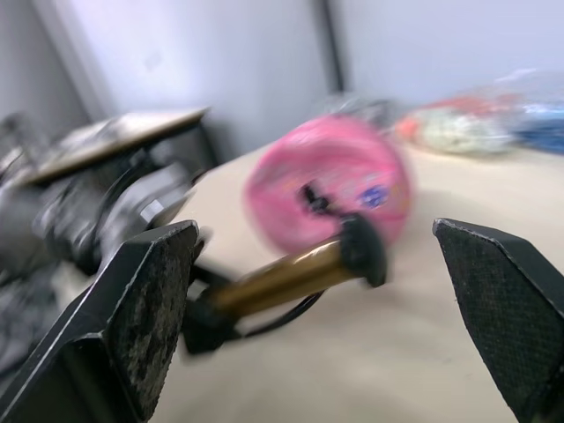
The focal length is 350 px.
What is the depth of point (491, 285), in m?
0.075
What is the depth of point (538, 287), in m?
0.061
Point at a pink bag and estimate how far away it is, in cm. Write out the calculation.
Location: (336, 152)
Endpoints: (245, 190), (405, 175)
Size in the image = √((405 − 245)² + (190 − 175)²) = 161 px
Actual size ≈ 16.4 cm
Depth = focal length × actual size ÷ size in the image = 350 × 16.4 ÷ 161 = 35.7 cm
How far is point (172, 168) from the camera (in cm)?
22.4
